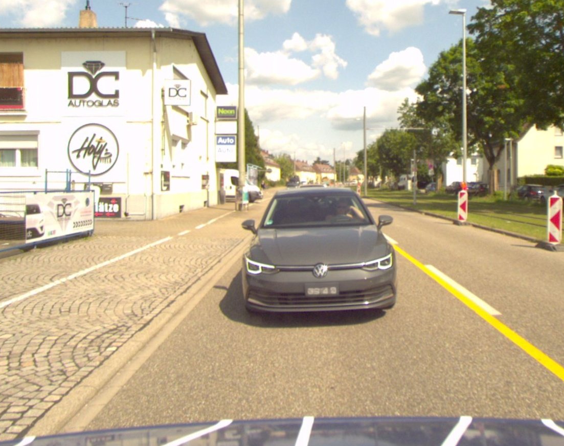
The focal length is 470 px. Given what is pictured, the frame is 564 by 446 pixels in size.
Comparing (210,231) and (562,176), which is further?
(562,176)

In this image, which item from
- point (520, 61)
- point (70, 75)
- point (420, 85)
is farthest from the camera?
point (420, 85)

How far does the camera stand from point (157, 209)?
18.2 metres

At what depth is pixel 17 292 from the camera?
23.6ft

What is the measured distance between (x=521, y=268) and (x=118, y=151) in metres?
14.8

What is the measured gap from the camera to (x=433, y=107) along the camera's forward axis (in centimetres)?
3753

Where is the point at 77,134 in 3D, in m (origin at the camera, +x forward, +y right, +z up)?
(18.15, -7.79, 3.46)

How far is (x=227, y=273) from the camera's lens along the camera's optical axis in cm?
892

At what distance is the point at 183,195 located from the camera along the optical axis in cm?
2120

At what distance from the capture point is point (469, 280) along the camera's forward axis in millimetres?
7469

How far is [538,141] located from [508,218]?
4539 centimetres

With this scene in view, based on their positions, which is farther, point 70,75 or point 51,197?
point 70,75

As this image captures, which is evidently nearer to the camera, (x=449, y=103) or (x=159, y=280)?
(x=159, y=280)

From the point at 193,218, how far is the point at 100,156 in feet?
14.3

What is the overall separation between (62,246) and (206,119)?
1483cm

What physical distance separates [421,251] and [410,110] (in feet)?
157

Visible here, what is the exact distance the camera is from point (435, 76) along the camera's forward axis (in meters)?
37.8

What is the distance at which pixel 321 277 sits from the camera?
4.82 m

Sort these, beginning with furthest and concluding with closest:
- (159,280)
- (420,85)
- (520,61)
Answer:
1. (420,85)
2. (520,61)
3. (159,280)

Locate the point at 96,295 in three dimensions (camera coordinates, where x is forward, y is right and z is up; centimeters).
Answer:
(705, -266, -102)

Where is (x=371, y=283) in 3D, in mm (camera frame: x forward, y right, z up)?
(5006, 974, -634)

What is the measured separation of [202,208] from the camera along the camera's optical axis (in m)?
24.9

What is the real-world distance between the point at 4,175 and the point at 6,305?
14.3 metres
